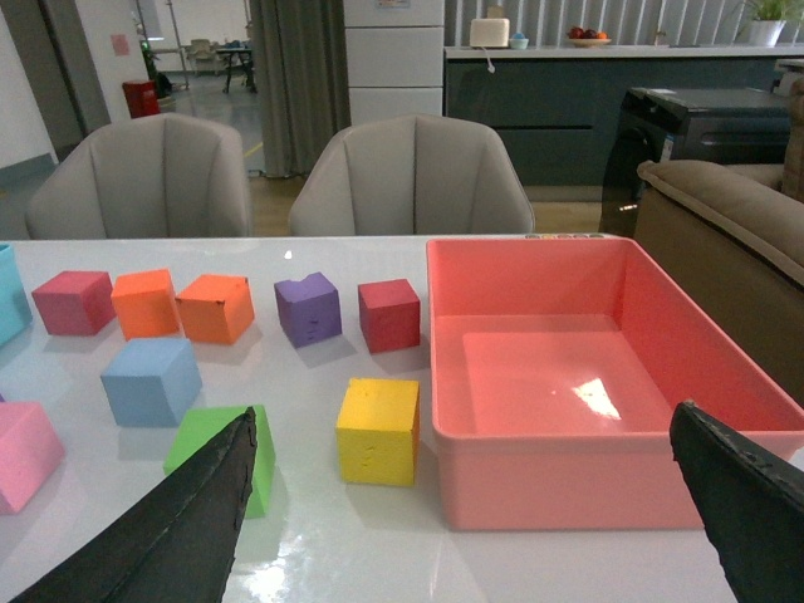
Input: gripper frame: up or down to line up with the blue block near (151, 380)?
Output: Down
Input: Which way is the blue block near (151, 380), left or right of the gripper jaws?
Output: Left
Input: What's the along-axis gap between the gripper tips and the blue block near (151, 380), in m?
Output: About 0.274 metres
